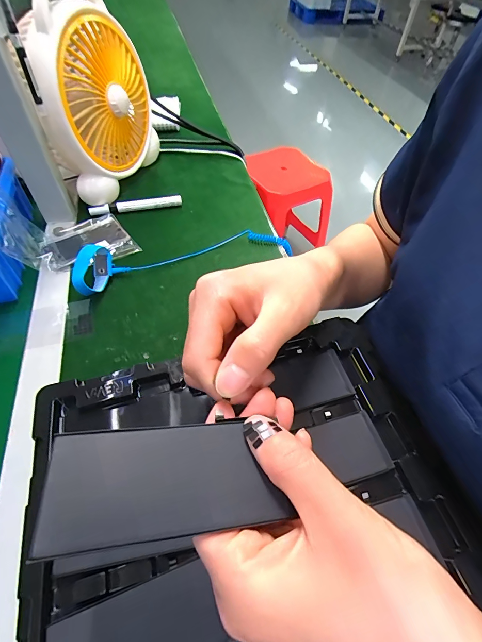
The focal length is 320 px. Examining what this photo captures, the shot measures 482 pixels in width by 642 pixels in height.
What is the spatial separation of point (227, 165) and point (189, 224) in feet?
0.62

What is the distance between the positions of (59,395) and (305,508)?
211 millimetres

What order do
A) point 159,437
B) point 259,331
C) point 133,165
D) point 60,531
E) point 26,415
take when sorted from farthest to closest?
point 133,165 > point 26,415 > point 259,331 > point 159,437 > point 60,531

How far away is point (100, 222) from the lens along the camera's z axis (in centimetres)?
48.3

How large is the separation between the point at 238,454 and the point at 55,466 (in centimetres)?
7.4

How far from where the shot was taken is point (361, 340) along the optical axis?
0.28 m

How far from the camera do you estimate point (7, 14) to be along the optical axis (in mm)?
315

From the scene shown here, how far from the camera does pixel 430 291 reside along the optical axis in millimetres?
197

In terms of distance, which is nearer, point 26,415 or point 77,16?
point 26,415

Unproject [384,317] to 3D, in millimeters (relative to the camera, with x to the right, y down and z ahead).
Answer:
(109, -3, 245)

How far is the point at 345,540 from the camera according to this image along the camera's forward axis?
11.3 cm

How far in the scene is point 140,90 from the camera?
52.4cm

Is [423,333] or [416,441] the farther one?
[416,441]

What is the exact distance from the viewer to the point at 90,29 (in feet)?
1.38

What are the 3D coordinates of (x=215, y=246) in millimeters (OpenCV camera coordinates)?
(-37, -110, 470)

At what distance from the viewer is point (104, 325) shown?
382 mm

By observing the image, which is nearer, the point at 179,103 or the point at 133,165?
the point at 133,165

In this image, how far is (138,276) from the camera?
0.43 meters

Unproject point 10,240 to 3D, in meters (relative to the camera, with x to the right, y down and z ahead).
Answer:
(-0.262, -0.091, 0.366)

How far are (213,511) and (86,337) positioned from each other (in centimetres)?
30.0

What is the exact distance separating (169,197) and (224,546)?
494 mm

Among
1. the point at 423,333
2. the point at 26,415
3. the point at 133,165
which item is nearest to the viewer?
the point at 423,333

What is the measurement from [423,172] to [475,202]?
0.207 feet
